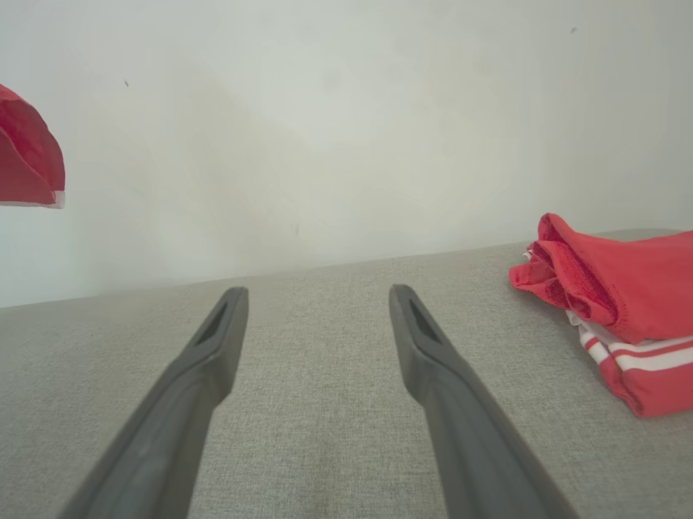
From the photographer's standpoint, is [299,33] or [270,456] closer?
[270,456]

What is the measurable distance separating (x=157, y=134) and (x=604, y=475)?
0.596 metres

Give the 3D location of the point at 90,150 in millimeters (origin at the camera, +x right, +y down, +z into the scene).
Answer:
(-386, -166, 519)

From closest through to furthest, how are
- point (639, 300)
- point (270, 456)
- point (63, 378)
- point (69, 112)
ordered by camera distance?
1. point (270, 456)
2. point (639, 300)
3. point (63, 378)
4. point (69, 112)

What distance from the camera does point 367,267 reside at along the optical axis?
1.269ft

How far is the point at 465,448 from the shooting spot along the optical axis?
64 millimetres

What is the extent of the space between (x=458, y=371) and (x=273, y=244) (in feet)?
1.665

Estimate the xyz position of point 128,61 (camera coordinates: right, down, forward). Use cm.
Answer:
(-29.3, -26.7, 47.2)

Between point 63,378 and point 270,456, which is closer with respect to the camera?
point 270,456

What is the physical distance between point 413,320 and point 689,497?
0.162m

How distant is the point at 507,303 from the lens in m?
0.281

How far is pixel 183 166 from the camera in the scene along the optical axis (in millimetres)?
521

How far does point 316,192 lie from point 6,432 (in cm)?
42.6

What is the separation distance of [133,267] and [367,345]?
1.681ft

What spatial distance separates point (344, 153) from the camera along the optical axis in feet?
1.653

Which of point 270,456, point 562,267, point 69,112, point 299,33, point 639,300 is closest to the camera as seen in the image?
point 270,456

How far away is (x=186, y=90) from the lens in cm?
48.2

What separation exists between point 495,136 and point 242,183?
357mm

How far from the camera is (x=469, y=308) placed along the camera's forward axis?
0.920 feet

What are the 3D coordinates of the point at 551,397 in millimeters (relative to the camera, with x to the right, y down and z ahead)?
(115, 77, 196)

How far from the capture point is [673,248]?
0.257m

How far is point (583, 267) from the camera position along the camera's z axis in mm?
247

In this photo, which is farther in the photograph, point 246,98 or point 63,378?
point 246,98
